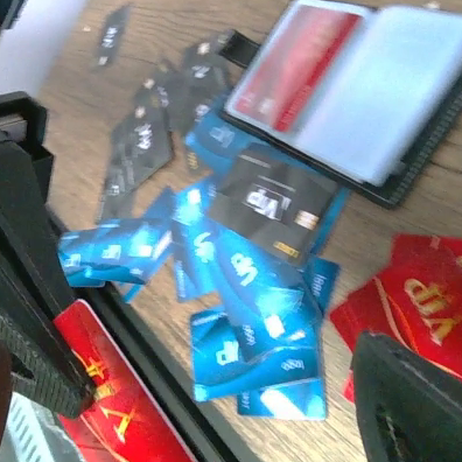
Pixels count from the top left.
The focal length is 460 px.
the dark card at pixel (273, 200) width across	0.054 metres
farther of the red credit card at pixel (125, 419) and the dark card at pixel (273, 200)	The dark card
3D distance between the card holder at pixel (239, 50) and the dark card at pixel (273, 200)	0.130 metres
